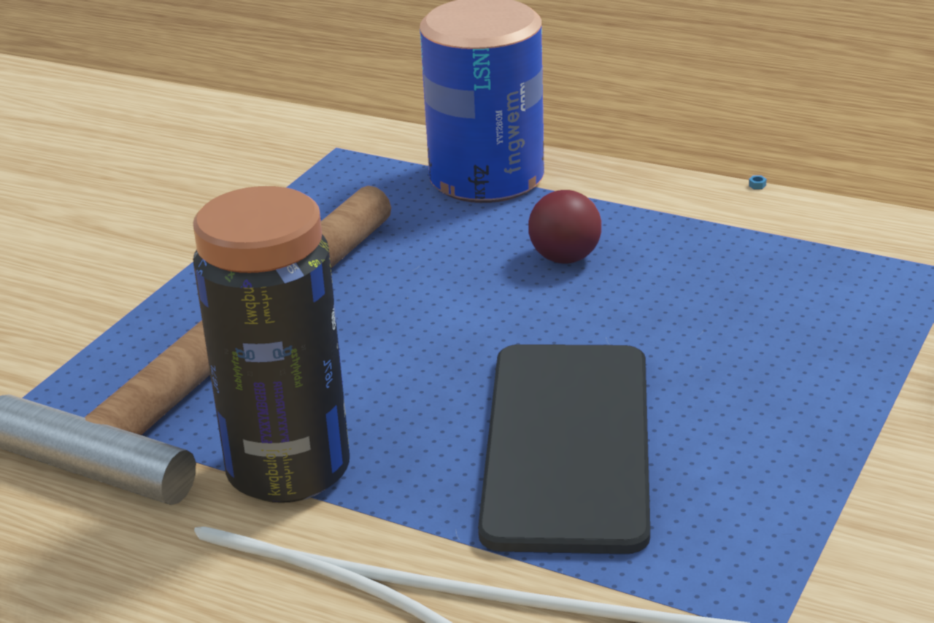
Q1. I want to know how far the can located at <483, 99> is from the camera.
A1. 961 millimeters

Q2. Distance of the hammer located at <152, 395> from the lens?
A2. 801 millimeters

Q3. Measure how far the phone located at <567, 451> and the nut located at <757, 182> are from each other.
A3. 306 millimeters

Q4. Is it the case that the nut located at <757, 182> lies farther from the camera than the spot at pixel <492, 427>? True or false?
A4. true

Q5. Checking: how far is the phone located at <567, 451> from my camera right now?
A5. 769 millimeters

